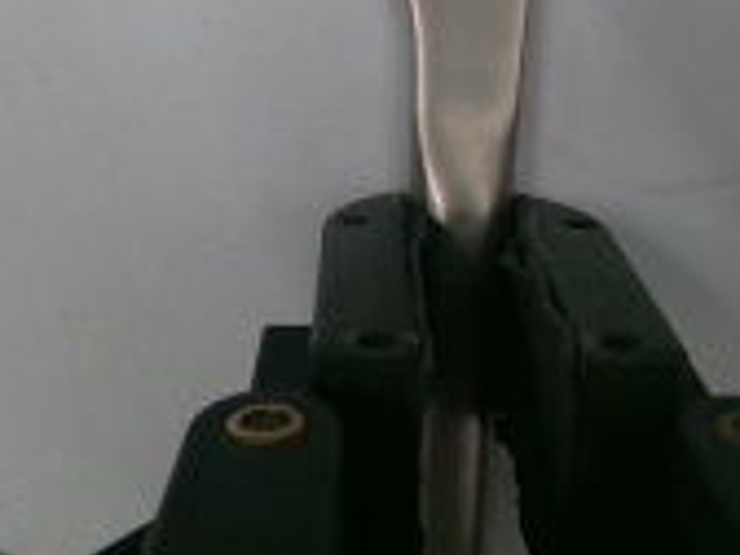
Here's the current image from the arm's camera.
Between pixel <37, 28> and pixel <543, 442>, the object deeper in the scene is pixel <37, 28>.
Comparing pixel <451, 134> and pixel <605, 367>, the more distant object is pixel <451, 134>.
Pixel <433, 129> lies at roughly 9.2cm from the camera.
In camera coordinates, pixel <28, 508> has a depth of 11.5cm.
